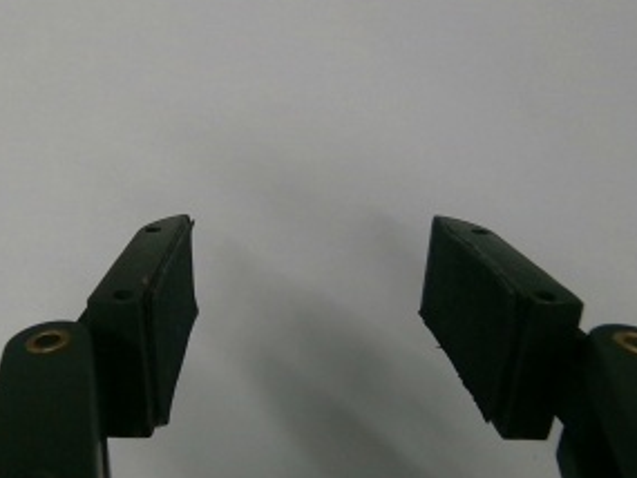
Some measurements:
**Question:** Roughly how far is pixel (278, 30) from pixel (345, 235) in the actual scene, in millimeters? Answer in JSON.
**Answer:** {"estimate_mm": 89}

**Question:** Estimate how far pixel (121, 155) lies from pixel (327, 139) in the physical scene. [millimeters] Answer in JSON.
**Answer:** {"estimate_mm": 70}

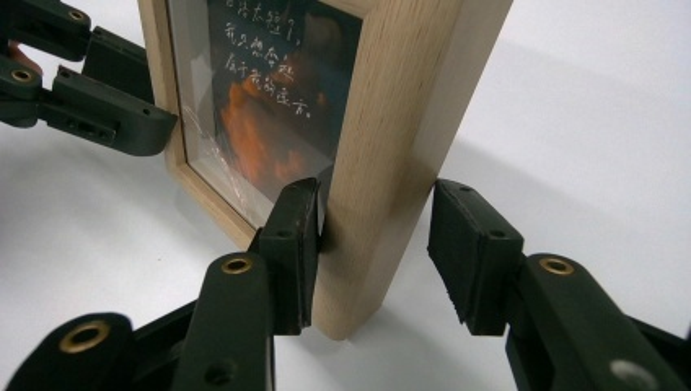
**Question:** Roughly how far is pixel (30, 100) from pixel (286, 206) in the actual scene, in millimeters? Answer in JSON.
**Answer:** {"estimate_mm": 117}

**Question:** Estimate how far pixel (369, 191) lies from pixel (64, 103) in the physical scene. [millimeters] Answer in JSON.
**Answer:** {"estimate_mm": 121}

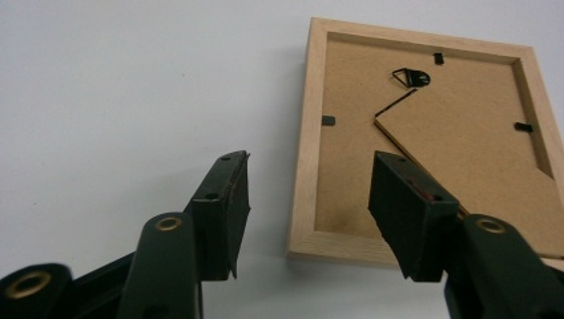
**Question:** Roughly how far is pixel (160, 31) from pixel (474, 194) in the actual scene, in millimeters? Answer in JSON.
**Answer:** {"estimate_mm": 187}

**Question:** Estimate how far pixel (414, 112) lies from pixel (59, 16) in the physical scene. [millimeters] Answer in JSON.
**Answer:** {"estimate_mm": 208}

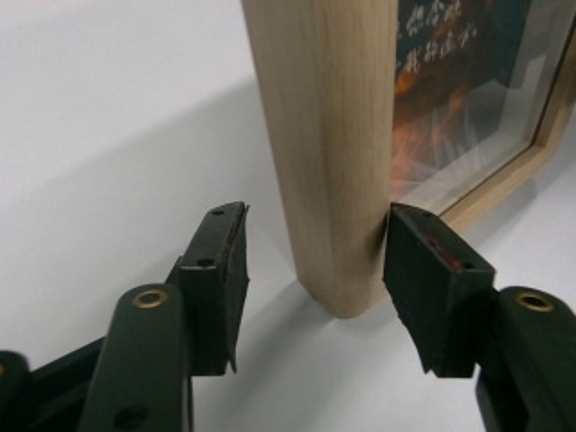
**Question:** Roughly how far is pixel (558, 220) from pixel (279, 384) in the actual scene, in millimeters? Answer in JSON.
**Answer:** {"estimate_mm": 144}

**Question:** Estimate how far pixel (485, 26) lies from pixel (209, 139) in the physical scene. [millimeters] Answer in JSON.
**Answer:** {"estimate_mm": 111}

